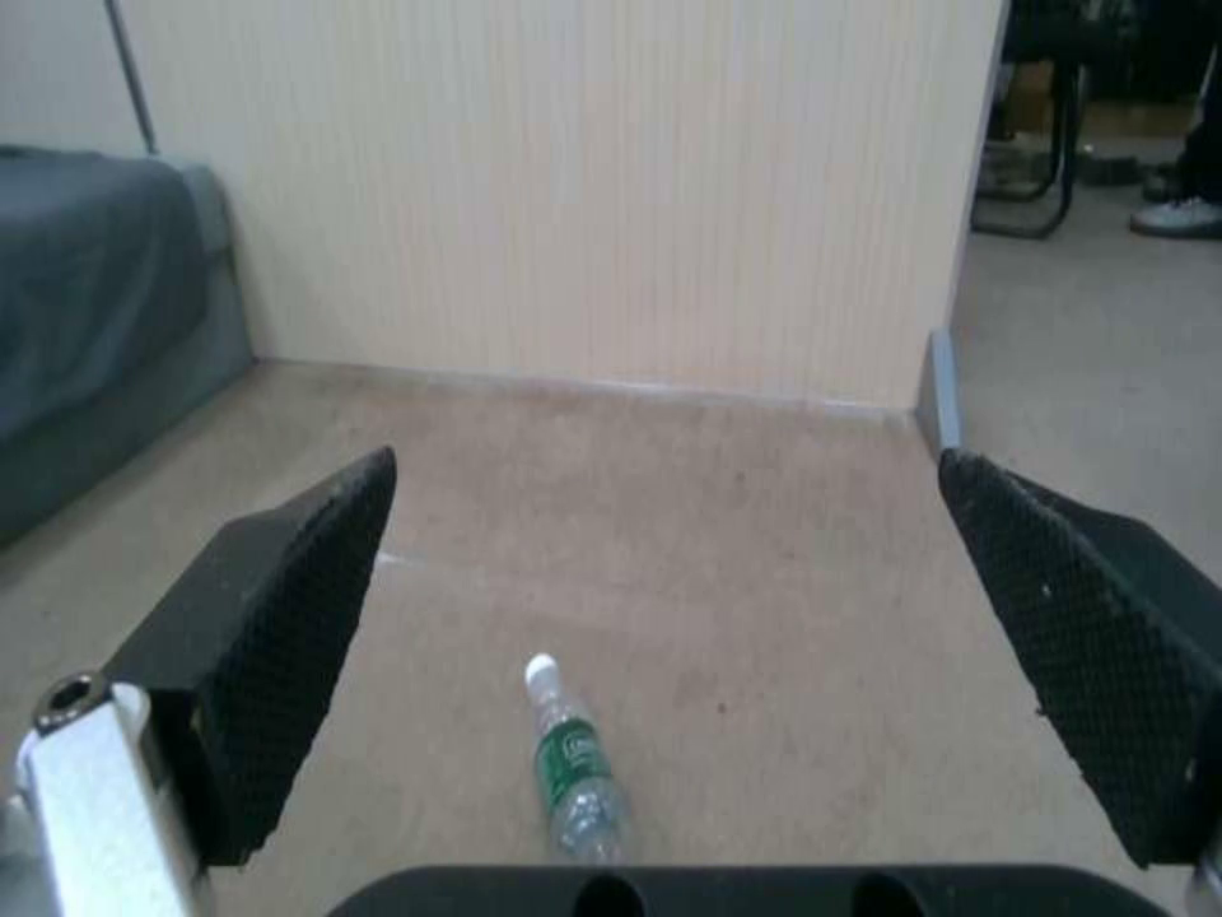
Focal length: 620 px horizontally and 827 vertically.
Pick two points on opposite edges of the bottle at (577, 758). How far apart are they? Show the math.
Actual size ≈ 5.7 cm
Opposite edges: (535, 768), (602, 753)
Size in pixels = sqrt((602 - 535)^2 + (768 - 753)^2) = 69 px
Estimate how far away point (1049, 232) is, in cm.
178.8
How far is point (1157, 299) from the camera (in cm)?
140.6
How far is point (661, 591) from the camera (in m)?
0.707
